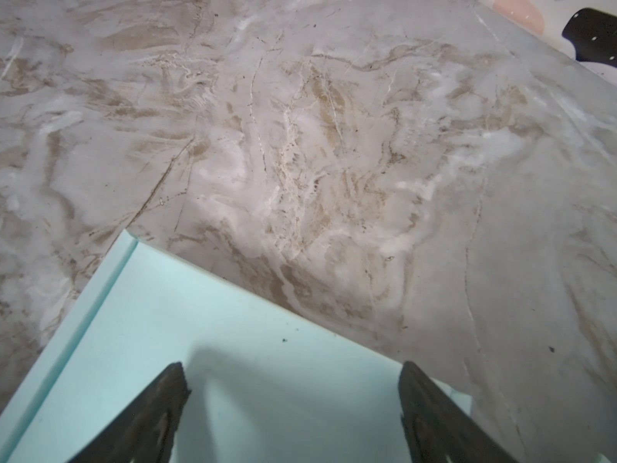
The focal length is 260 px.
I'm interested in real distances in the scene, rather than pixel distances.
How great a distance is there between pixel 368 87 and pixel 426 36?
82mm

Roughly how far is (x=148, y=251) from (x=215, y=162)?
8.5 cm

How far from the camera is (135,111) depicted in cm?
18.5

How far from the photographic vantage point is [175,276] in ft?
0.355

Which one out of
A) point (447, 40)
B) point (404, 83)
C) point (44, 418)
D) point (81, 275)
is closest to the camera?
point (44, 418)

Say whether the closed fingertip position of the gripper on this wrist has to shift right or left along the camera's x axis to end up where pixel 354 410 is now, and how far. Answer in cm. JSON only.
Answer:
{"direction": "right", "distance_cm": 2.4}

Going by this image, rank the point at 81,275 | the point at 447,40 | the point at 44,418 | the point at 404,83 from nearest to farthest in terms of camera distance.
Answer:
the point at 44,418 → the point at 81,275 → the point at 404,83 → the point at 447,40

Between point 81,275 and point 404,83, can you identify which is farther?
point 404,83

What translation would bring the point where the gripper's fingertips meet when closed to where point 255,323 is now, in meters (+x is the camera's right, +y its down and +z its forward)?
(-0.014, -0.015, 0.010)

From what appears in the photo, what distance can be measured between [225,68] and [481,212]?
0.215 meters

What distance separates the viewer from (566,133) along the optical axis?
21.1 cm

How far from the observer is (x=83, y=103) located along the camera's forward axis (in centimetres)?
18.3

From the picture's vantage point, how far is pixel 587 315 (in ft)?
0.542

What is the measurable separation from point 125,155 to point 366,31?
0.220 meters

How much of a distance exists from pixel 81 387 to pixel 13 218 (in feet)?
0.435

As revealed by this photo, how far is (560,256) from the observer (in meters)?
0.176

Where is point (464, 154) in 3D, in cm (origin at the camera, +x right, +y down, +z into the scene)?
(11.2, -5.3, 19.7)

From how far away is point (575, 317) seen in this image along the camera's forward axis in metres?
0.164

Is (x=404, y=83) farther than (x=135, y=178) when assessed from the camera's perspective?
Yes

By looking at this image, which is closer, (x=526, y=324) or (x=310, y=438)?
(x=310, y=438)

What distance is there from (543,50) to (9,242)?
1.405 feet

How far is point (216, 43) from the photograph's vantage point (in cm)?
21.3

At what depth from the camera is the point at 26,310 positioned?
136mm

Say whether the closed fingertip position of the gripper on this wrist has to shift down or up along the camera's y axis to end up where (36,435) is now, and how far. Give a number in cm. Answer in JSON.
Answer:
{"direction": "down", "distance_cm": 1.9}

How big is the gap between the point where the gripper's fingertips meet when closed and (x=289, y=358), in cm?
0.7

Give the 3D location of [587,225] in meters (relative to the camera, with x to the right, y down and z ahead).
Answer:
(0.184, -0.004, 0.186)

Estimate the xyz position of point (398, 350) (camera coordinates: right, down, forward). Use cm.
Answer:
(4.9, 6.1, 14.8)
